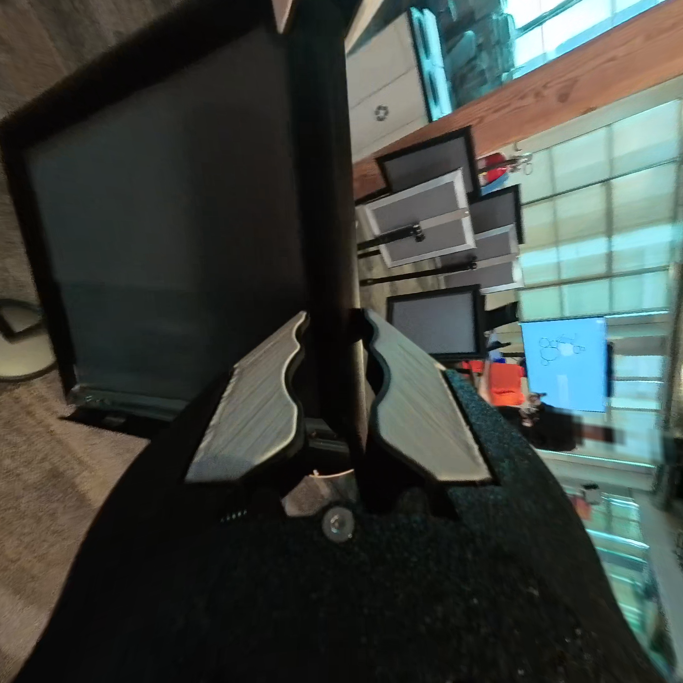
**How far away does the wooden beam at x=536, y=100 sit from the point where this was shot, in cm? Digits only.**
93.4

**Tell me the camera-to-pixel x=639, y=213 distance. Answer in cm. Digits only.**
425.4

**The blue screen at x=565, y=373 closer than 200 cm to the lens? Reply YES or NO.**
NO

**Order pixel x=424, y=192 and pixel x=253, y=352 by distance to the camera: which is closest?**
pixel x=253, y=352

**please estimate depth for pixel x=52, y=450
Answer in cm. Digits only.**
90.0

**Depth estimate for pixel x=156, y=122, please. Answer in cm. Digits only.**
17.8

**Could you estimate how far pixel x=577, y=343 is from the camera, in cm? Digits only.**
418.7

